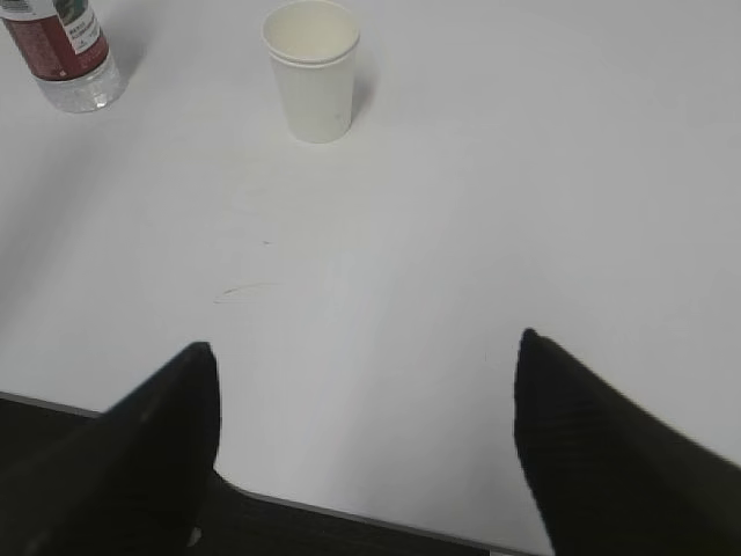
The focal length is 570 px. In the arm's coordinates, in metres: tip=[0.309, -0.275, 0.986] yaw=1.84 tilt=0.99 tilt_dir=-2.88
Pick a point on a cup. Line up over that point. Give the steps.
Cup: pixel (310, 70)
Spot straight below the gripper: (356, 530)
Gap right in the image: about -0.032 m
Gap up in the image: about 0.286 m
Image right, in the arm's axes = (cos(yaw), sin(yaw)) = (cos(1.84), sin(1.84)) = (-0.266, 0.964)
Image up, in the arm's axes = (-sin(yaw), cos(yaw)) = (-0.964, -0.266)
Move = gap right * image right + gap up * image up = -0.032 * (-0.266, 0.964) + 0.286 * (-0.964, -0.266) = (-0.267, -0.107) m
New position = tip + move = (0.309, -0.275) + (-0.267, -0.107) = (0.042, -0.382) m
Length of the move = sqrt((-0.267)^2 + (-0.107)^2) = 0.288 m
Lined up before the move (within 0.02 m)? 0.288 >= 0.02, so no
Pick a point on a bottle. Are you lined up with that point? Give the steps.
Bottle: pixel (64, 52)
Spot straight below the gripper: (356, 530)
Gap right in the image: about -0.224 m
Gap up in the image: about 0.330 m
Image right, in the arm's axes = (cos(yaw), sin(yaw)) = (cos(1.84), sin(1.84)) = (-0.266, 0.964)
Image up, in the arm's axes = (-sin(yaw), cos(yaw)) = (-0.964, -0.266)
Move = gap right * image right + gap up * image up = -0.224 * (-0.266, 0.964) + 0.330 * (-0.964, -0.266) = (-0.259, -0.304) m
New position = tip + move = (0.309, -0.275) + (-0.259, -0.304) = (0.050, -0.579) m
Length of the move = sqrt((-0.259)^2 + (-0.304)^2) = 0.399 m
Lined up (within 0.02 m)? 0.399 >= 0.02, so no
